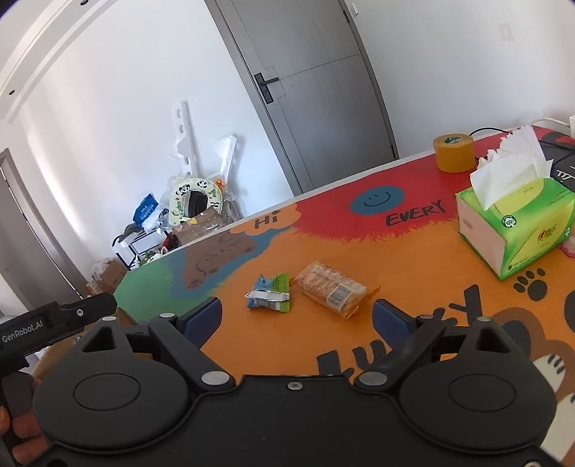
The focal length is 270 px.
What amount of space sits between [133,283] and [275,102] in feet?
5.014

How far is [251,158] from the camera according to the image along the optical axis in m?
1.851

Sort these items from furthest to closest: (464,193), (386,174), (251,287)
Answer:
1. (386,174)
2. (251,287)
3. (464,193)

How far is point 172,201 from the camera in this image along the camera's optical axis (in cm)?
160.4

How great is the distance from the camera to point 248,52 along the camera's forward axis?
1.465m

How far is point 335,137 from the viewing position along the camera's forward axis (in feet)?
5.932

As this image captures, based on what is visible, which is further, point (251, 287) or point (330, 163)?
point (330, 163)

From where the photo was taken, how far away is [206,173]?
6.024 ft

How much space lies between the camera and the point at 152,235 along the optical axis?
1950 millimetres

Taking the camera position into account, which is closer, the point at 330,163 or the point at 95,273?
the point at 330,163

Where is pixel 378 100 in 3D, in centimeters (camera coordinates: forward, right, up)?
(166.4, 58.9, 96.5)

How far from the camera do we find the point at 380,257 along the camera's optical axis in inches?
12.45

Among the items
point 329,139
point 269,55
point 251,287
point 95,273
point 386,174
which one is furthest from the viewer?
point 95,273

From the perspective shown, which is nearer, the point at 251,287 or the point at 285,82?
the point at 251,287

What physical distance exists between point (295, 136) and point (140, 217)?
1.350m

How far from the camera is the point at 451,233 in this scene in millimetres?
295

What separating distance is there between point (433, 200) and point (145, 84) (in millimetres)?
2000

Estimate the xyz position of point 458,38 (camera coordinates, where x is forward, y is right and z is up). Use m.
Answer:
(0.592, 0.552, 0.673)

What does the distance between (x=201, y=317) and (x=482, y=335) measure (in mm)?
115

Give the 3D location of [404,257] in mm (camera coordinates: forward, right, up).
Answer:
(299, 130, -24)

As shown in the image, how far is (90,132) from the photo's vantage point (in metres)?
1.598

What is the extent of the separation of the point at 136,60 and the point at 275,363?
2.125 meters

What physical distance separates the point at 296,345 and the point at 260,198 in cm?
181.8
